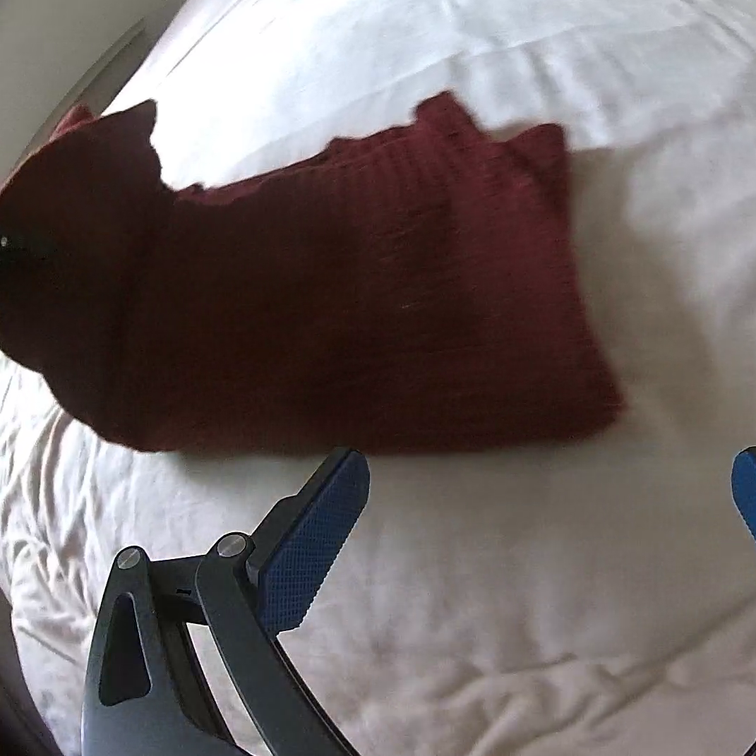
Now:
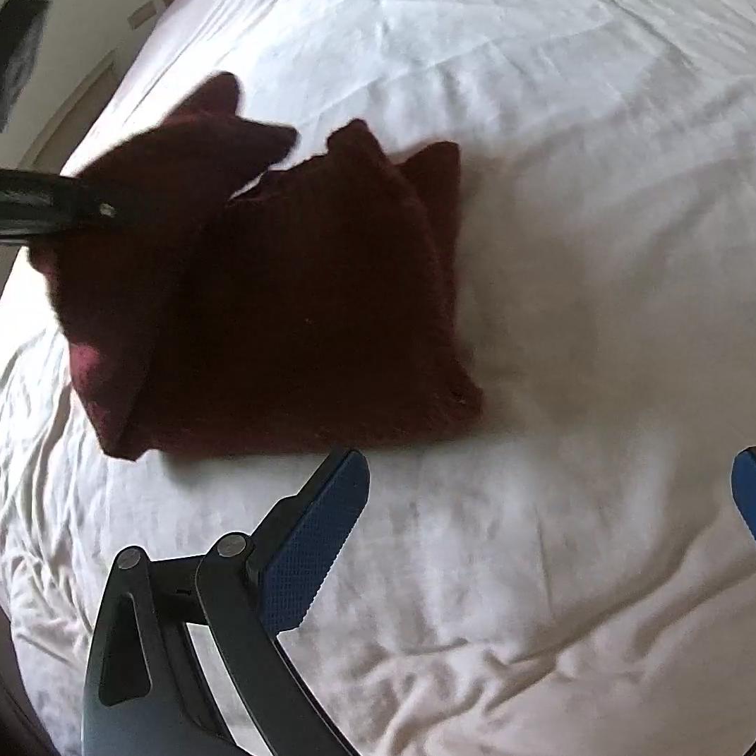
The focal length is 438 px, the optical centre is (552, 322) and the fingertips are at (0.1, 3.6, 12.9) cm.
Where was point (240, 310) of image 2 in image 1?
[317, 288]
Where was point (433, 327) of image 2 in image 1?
[566, 321]
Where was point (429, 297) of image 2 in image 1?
[558, 285]
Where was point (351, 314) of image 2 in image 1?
[465, 301]
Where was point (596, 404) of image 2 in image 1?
[719, 410]
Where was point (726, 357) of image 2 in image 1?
out of view
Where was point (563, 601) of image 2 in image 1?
[679, 607]
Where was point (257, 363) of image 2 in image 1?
[338, 351]
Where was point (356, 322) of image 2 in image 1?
[473, 311]
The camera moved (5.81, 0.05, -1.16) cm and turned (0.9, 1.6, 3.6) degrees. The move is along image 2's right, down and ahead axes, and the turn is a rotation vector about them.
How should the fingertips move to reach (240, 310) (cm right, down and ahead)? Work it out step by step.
In image 1: (317, 288)
Lens distortion: too large to triangulate
Depth by eye ≈ 21.5 cm
Right of the camera ≈ -18.9 cm
Down from the camera ≈ -0.7 cm
Offset = (right, down, depth) - fingertips = (-18.9, -0.7, 21.5) - (0.1, 3.6, 12.9) = (-19.0, -4.3, 8.6) cm
Would the fingertips close on that exact spot? no
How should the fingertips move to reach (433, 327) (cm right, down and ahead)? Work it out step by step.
In image 1: (566, 321)
Lens distortion: small
Without the rotation = (566, 321) rotated by (-0.9, -1.6, -3.6) degrees = (554, 327)
Shift in x = 554 - 433 = 121 px
Pixels from centre = 554 - 552 = 2 px
Depth = (focal length * move right - pixels from centre * move ahead) / shift = (438 * 5.81 - 2 * (-1.16)) / 121 = (2544.78 - (-2.32)) / 121 = 2547.1 / 121 = 21.1 cm
Right of the camera ≈ -5.9 cm
Down from the camera ≈ 0.3 cm
Offset = (right, down, depth) - fingertips = (-5.9, 0.3, 21.1) - (0.1, 3.6, 12.9) = (-6.0, -3.3, 8.2) cm
Would the fingertips close on that exact spot? no
